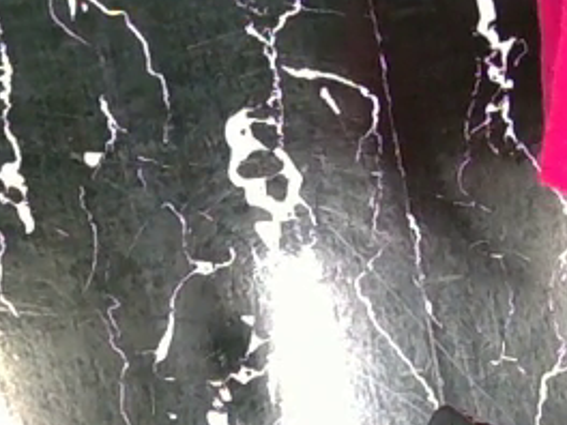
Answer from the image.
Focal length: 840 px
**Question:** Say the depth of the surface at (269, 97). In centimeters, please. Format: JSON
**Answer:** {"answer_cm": 32.1}

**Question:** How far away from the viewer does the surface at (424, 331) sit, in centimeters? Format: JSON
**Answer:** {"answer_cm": 32.1}

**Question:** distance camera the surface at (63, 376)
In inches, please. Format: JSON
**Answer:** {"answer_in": 11.9}

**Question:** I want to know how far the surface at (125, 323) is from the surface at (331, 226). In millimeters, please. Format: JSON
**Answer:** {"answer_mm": 85}

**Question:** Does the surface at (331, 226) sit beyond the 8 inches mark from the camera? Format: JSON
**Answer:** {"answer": true}

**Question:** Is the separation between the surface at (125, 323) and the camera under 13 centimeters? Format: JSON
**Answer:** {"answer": false}

